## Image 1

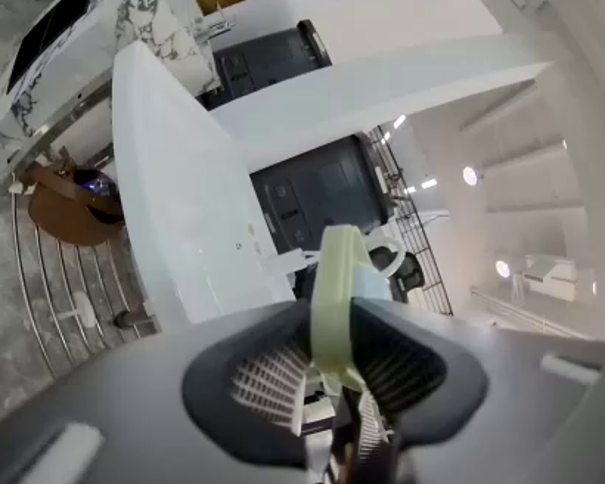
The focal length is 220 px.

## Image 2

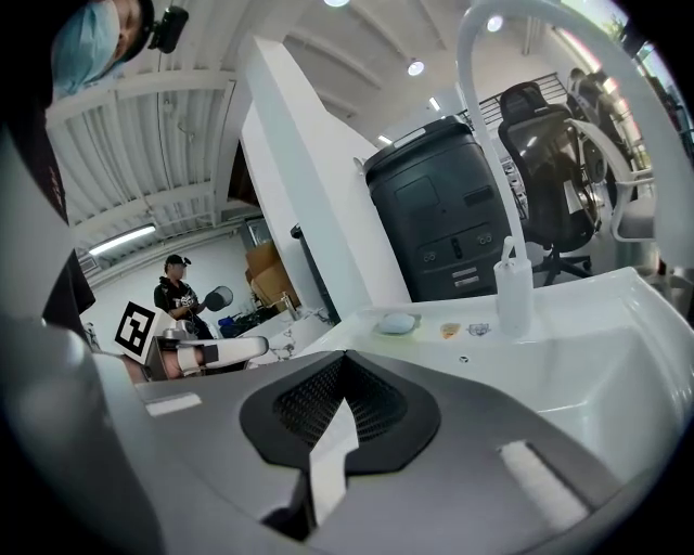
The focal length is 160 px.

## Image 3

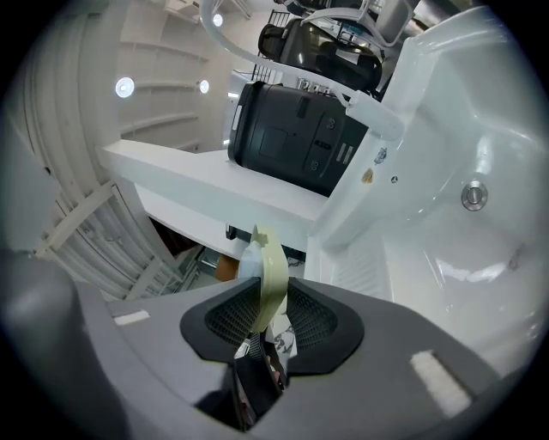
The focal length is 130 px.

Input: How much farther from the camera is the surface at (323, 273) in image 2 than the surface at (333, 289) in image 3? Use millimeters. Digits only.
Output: 558
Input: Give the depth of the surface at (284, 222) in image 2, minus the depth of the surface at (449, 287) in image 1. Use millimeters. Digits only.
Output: -4188
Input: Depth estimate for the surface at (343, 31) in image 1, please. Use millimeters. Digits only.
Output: 1029
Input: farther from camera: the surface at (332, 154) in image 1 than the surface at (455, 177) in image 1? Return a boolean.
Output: false
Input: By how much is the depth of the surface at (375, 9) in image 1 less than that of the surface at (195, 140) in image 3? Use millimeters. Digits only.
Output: 3383
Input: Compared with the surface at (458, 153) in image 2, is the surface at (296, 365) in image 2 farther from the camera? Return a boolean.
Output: false
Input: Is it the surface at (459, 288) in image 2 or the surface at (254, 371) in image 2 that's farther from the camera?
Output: surface at (459, 288) in image 2
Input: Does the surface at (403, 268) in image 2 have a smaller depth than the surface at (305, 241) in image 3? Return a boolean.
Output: false
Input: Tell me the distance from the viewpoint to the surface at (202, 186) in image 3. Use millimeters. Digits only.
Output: 512
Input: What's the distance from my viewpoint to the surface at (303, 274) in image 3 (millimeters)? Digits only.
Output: 632
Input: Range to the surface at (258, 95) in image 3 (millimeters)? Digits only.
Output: 534
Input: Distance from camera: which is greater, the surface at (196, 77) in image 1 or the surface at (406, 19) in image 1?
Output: surface at (406, 19) in image 1
